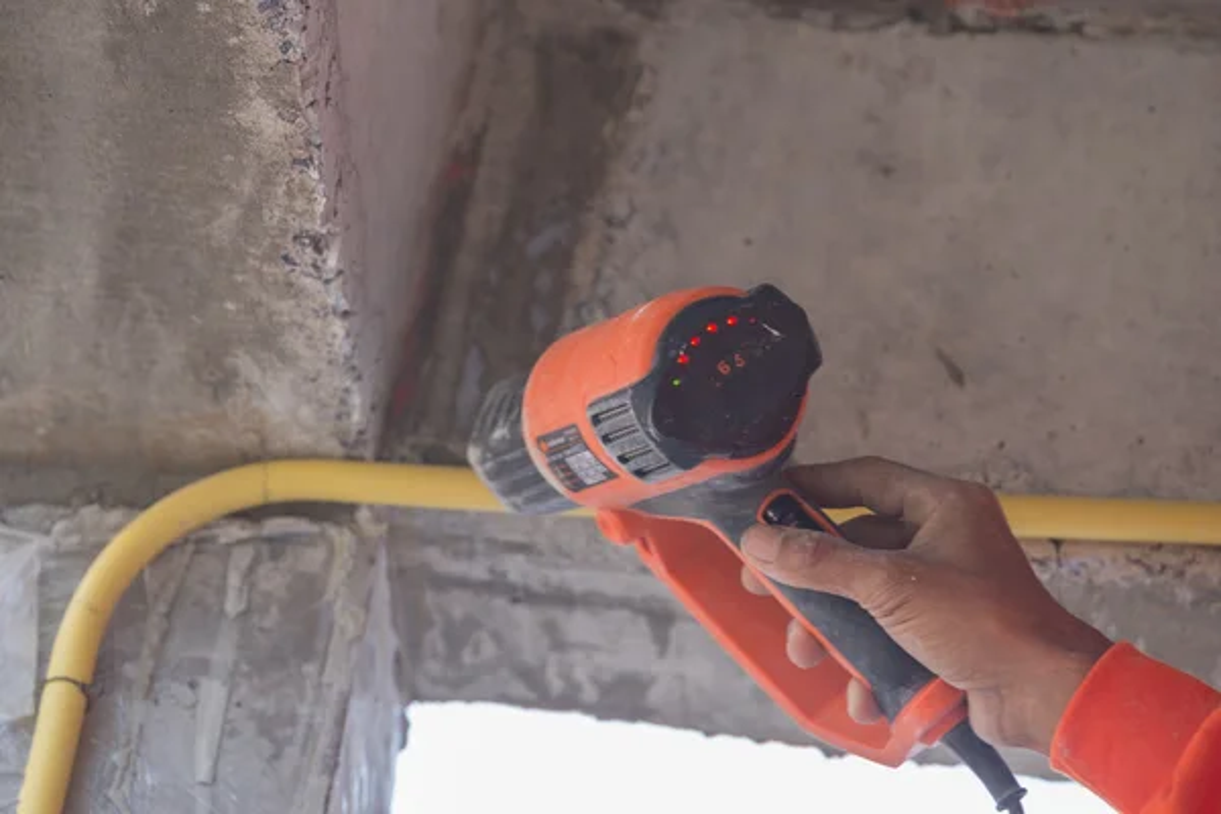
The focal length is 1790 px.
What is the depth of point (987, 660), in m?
0.711
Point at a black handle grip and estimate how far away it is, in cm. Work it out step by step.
Location: (849, 623)
Edge pixels: (768, 503), (906, 705)
Size in pixels = √((906 − 768)² + (705 − 503)²) = 245 px
Actual size ≈ 10.3 cm
Depth = focal length × actual size / size in pixels = 1790 × 10.3 / 245 = 75.3 cm
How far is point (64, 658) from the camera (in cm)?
86.4
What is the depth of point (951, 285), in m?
0.993
